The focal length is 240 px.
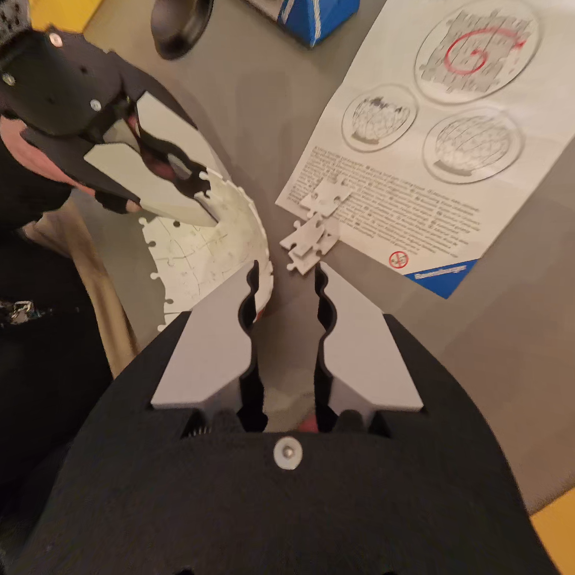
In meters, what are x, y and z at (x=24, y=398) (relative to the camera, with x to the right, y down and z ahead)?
(-0.265, 0.111, 0.243)

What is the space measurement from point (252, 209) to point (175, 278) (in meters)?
0.103

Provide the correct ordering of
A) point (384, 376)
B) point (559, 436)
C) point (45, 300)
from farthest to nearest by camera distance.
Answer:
point (45, 300) > point (559, 436) > point (384, 376)

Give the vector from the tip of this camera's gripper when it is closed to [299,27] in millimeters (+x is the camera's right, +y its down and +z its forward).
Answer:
(9, -185, 33)

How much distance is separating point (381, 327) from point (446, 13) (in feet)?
0.725

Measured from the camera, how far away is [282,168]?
209mm

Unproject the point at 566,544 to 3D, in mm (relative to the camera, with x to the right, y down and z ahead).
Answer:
(123, 113, 106)

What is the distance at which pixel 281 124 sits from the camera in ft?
0.693

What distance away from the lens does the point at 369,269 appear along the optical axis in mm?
174

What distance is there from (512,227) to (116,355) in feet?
1.313

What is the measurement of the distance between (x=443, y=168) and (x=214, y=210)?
0.167 metres

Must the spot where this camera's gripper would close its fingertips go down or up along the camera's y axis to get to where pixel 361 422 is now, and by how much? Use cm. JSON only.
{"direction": "down", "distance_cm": 4.7}

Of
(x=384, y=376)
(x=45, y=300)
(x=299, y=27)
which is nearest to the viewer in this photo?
(x=384, y=376)

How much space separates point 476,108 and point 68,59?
0.864 ft

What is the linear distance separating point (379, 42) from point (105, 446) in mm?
272

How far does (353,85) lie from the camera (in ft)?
0.608

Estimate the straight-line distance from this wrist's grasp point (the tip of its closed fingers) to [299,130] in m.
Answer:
0.129

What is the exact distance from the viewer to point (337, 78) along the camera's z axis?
7.52 inches

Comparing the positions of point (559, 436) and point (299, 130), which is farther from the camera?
point (299, 130)

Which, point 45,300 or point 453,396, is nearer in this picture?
point 453,396

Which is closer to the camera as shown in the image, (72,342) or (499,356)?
(499,356)

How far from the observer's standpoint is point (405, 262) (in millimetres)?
163

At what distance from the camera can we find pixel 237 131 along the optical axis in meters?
0.232

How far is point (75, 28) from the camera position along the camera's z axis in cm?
35.8

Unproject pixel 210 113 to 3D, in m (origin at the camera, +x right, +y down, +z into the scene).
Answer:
(-0.080, -0.179, 0.248)

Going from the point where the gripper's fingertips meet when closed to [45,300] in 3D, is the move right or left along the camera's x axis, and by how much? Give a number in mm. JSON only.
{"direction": "left", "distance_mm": 293}

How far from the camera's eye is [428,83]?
16.3 centimetres
